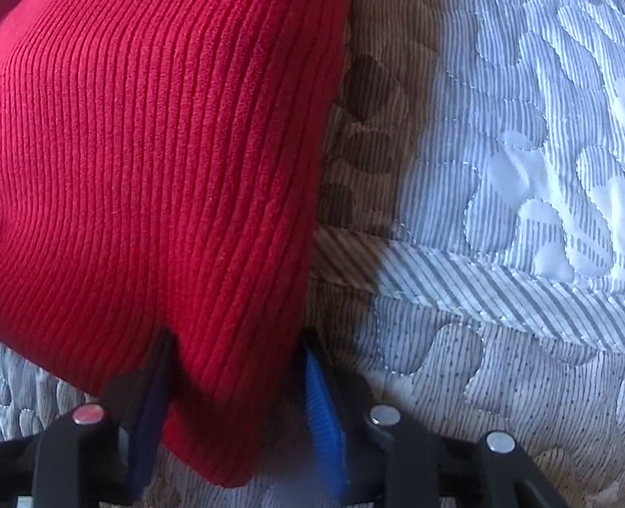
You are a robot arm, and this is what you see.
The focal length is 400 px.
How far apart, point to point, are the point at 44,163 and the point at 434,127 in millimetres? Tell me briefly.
137 millimetres

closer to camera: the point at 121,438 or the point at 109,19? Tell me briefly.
That's the point at 121,438.

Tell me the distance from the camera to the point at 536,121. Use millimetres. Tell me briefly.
It's about 111 millimetres away.

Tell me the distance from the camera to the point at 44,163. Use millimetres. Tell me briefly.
116 millimetres or so.

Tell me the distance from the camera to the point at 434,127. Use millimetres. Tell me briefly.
The depth is 121 millimetres.

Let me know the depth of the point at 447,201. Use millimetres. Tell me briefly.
About 114 millimetres.

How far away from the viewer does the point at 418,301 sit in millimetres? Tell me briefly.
Roughly 112 millimetres.

